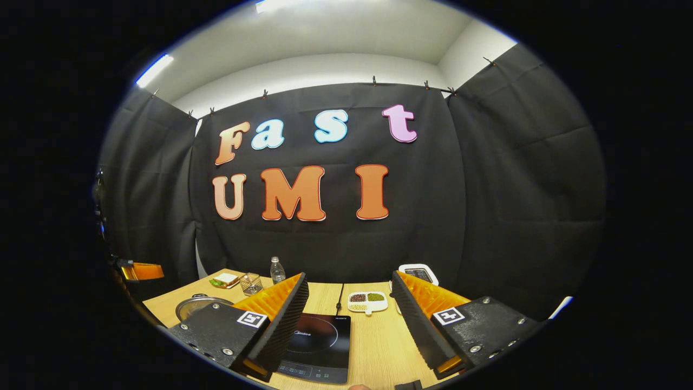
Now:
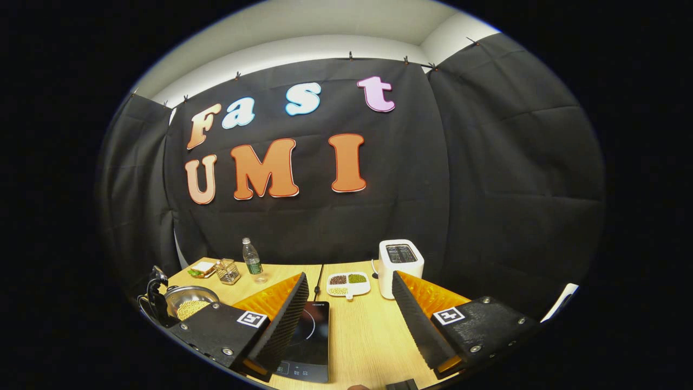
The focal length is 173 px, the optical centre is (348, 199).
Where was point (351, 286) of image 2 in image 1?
[370, 304]
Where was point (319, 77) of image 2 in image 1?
[346, 104]
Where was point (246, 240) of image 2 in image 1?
[274, 259]
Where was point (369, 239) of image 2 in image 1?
[389, 262]
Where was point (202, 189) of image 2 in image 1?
[230, 206]
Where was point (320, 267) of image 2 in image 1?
[341, 286]
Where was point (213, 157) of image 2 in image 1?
[243, 176]
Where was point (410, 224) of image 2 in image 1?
[428, 250]
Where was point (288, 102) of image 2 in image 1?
[316, 128]
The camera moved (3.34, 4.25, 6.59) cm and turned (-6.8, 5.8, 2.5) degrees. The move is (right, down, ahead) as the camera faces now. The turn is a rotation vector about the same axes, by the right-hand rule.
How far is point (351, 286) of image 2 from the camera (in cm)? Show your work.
Match in image 1: (370, 304)
Lens distortion: too large to triangulate
Estimated depth ≈ 51.7 cm
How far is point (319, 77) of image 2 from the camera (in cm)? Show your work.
Match in image 1: (346, 104)
Lens distortion: too large to triangulate
Estimated depth ≈ 71.6 cm
